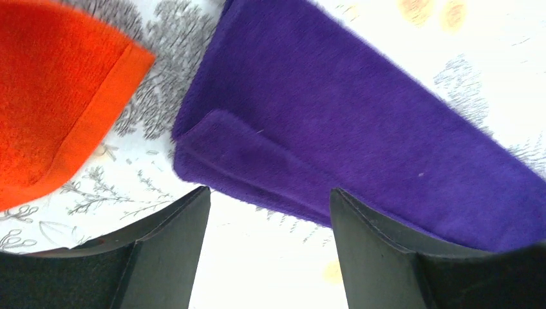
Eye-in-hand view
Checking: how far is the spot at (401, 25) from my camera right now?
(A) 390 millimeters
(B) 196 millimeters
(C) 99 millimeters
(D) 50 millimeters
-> B
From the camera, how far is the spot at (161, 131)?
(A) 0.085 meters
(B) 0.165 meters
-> B
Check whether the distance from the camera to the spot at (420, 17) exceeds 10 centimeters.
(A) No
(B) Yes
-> B
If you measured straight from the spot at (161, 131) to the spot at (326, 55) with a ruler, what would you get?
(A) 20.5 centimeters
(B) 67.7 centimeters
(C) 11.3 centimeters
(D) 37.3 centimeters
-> C
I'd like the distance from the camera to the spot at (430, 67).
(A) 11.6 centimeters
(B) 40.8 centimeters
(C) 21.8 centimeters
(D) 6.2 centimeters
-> C
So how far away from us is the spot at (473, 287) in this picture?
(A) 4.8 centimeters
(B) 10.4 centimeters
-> A
